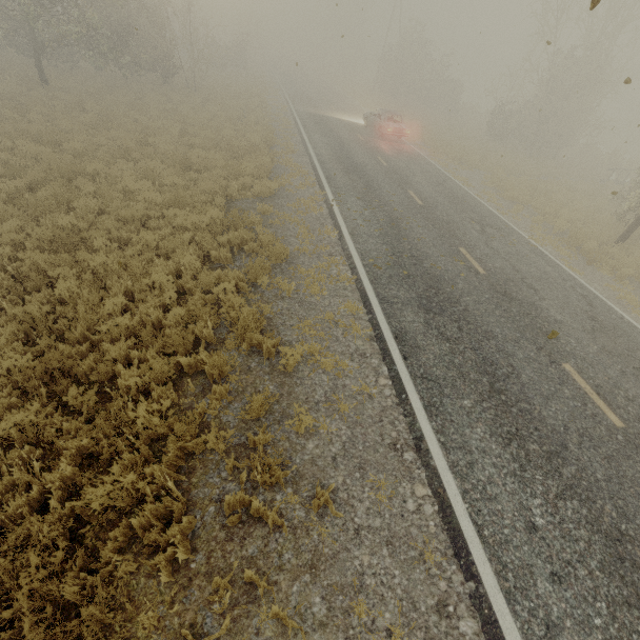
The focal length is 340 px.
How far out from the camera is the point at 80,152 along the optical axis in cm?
1218

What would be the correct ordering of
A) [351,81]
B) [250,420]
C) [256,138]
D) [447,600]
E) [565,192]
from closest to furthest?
[447,600] < [250,420] < [256,138] < [565,192] < [351,81]

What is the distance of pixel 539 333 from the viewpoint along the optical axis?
25.3ft

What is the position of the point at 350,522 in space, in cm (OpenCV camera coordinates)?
(39, 264, 433)

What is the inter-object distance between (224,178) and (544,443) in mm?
12854

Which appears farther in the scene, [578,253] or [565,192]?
[565,192]

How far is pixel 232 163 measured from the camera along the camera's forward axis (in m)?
13.6

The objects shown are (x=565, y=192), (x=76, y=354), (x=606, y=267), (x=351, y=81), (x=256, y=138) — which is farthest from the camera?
(x=351, y=81)

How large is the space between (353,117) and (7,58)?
23866 millimetres

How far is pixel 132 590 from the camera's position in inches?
144

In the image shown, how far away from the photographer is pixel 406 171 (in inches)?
664

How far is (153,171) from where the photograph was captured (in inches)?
485

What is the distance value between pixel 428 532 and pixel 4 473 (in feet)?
17.9

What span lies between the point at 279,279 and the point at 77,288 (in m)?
4.16

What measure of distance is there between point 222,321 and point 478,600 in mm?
5922

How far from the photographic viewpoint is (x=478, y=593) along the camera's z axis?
3835 mm

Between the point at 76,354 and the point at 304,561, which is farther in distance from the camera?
the point at 76,354

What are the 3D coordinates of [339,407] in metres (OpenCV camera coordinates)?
(0.34, 1.50, 5.69)

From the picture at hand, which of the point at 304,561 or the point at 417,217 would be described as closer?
the point at 304,561

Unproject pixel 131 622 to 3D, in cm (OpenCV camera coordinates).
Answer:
(-194, 312, 346)

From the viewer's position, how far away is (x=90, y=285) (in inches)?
290

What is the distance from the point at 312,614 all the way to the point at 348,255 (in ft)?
26.0
